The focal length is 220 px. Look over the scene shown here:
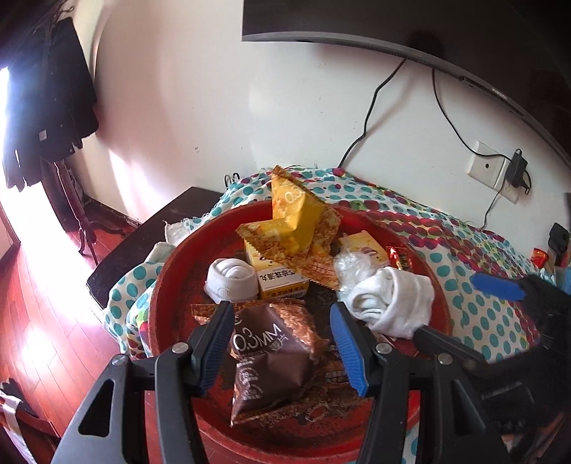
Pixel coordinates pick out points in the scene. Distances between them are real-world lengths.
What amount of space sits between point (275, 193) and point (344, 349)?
0.652 ft

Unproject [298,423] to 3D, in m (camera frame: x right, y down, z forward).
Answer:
(0.015, 0.154, 0.144)

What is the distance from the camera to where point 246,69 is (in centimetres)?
39.7

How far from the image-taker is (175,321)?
0.672ft

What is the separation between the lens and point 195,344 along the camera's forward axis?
0.250 ft

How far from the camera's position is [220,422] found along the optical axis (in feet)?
0.429

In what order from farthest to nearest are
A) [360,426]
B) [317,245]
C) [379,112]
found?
[379,112]
[317,245]
[360,426]

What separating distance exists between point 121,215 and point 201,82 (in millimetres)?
1155

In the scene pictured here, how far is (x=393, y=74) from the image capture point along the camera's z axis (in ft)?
0.922

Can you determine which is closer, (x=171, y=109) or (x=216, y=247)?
(x=216, y=247)

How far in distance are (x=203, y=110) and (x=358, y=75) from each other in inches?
16.81

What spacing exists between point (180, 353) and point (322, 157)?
0.504 m

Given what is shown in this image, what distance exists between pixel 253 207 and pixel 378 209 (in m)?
0.246

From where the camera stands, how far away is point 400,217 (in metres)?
0.384

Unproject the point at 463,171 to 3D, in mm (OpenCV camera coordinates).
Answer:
(405, -166, 340)

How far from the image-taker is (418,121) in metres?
0.332

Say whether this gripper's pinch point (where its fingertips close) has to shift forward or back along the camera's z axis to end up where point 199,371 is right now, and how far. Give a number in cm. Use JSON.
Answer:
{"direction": "back", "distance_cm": 6.7}

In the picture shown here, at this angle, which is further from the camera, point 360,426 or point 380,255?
point 380,255

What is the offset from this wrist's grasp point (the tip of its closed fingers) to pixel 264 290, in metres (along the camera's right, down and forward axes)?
(-0.016, 0.009, 0.083)

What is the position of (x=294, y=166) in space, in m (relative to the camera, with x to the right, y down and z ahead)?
(0.032, -0.195, 0.511)

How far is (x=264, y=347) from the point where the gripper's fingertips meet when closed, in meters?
0.049

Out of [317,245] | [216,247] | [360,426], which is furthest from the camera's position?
[216,247]

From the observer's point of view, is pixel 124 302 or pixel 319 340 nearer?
pixel 319 340

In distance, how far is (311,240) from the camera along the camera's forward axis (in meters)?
0.221

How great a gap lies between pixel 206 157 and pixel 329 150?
15.14 inches

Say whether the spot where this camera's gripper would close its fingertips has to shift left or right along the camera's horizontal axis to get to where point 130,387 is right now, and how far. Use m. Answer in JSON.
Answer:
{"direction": "left", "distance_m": 0.052}

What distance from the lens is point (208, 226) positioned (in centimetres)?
27.1
